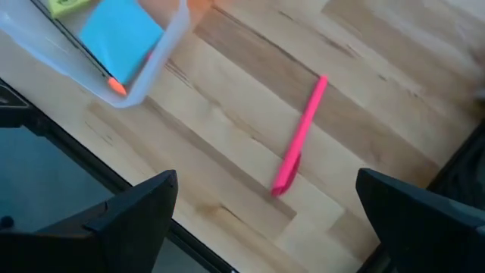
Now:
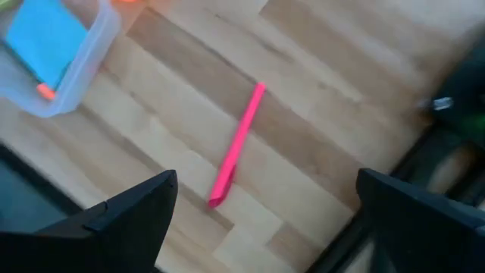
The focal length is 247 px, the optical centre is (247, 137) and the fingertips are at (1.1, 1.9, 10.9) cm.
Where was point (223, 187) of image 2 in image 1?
[287, 176]
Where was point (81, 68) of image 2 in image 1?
[155, 64]
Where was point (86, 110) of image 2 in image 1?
[150, 103]
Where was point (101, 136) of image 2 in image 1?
[165, 128]
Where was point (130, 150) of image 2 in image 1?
[194, 141]
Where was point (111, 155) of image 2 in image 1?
[175, 145]
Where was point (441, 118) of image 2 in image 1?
out of view
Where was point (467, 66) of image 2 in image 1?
out of view
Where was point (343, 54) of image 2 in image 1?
[402, 48]
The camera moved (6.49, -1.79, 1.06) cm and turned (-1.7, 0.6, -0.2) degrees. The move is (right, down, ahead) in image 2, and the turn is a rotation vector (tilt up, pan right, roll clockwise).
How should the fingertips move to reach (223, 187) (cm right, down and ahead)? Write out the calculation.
Same point in image 1: (287, 176)
Lens distortion: small
Without the rotation = (287, 176) rotated by (1.7, -0.6, 0.2) degrees = (284, 169)
Disparity in x = 284 − 223 = 61 px
Pixels from centre = 284 − 247 = 37 px
Depth = (focal length × move right − pixels from centre × move ahead) / disparity = (247 × 6.49 − 37 × 1.06) / 61 = (1603.03 − 39.22) / 61 = 1563.81 / 61 = 25.6 cm
Right of the camera = (x − centre x) × depth / focal length = (223 − 247) × 25.6 / 247 = -2.5 cm
Down from the camera = (y − centre y) × depth / focal length = (187 − 137) × 25.6 / 247 = 5.2 cm
From the fingertips = (right, down, depth) − fingertips = (-2.5, 5.2, 25.6) − (1.1, 1.9, 10.9) = (-3.6, 3.3, 14.7) cm
Is that point where the fingertips would close? no
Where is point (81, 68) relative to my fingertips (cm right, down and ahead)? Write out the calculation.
Same point in image 1: (155, 64)
Lens distortion: small
Without the rotation = (155, 64) rotated by (1.7, -0.6, 0.2) degrees = (151, 55)
Disparity in x = 151 − 81 = 70 px
Pixels from centre = 151 − 247 = -96 px
Depth = (focal length × move right − pixels from centre × move ahead) / disparity = (247 × 6.49 − (-96) × 1.06) / 70 = (1603.03 − (-101.76)) / 70 = 1704.79 / 70 = 24.4 cm
Right of the camera ≈ -16.7 cm
Down from the camera ≈ -6.9 cm
From the fingertips = (right, down, depth) − fingertips = (-16.7, -6.9, 24.4) − (1.1, 1.9, 10.9) = (-17.8, -8.8, 13.5) cm
Is that point where the fingertips would close? no
